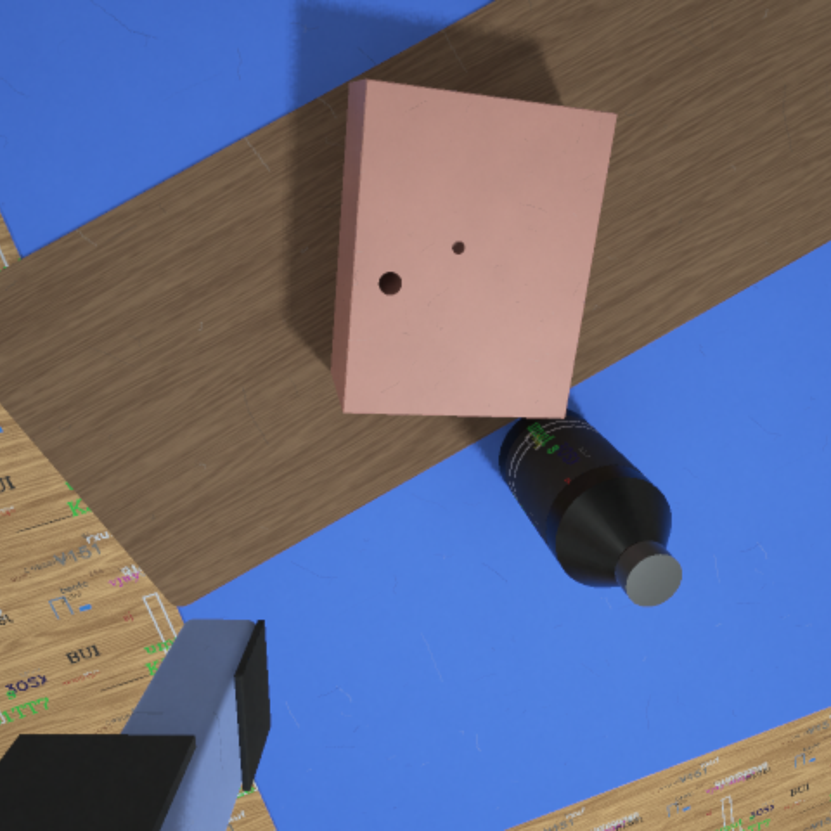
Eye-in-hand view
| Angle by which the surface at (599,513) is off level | 55° |
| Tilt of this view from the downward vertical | 24° |
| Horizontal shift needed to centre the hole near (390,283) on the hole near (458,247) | 4 centimetres |
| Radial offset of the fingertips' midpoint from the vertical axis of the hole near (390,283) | 2 centimetres |
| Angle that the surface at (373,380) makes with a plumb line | 90° |
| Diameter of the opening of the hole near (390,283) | 1 centimetre |
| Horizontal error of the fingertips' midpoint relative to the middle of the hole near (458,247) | 6 centimetres |
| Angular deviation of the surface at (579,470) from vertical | 0° |
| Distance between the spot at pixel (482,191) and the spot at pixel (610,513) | 17 centimetres |
